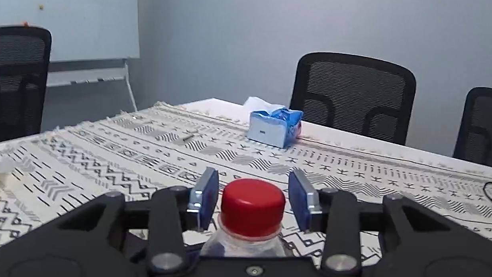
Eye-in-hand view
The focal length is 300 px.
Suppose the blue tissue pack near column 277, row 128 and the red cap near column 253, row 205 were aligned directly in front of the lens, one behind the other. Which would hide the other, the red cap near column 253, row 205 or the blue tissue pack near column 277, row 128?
the red cap
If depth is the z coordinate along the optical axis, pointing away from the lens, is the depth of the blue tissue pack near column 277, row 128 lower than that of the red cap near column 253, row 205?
no
